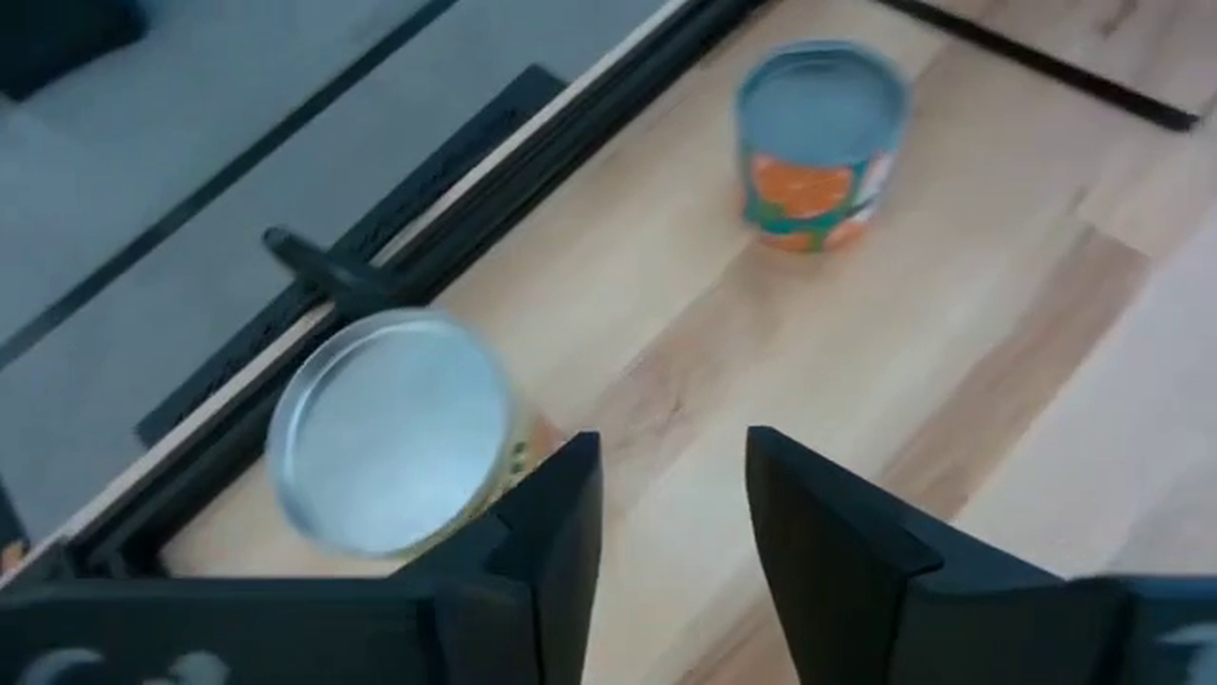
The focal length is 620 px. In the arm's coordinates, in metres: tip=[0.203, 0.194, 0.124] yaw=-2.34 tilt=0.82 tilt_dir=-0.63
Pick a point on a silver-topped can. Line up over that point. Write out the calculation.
Silver-topped can: pixel (394, 432)
Going straight down, the gripper lands at: (699, 562)
Error right in the picture ≈ -0.084 m
Error up in the picture ≈ 0.027 m
Picture right, in the arm's axes = (cos(yaw), sin(yaw)) = (cos(-2.34), sin(-2.34)) = (-0.696, -0.718)
Picture up, in the arm's axes = (-sin(yaw), cos(yaw)) = (0.718, -0.696)
Move = error right × picture right + error up × picture up = -0.084 × (-0.696, -0.718) + 0.027 × (0.718, -0.696) = (0.078, 0.042) m
Target = tip + move = (0.203, 0.194) + (0.078, 0.042) = (0.281, 0.236) m
Length of the move = √(0.078² + 0.042²) = 0.089 m
Already lined up (within 0.02 m)? 0.089 ≥ 0.02, so no
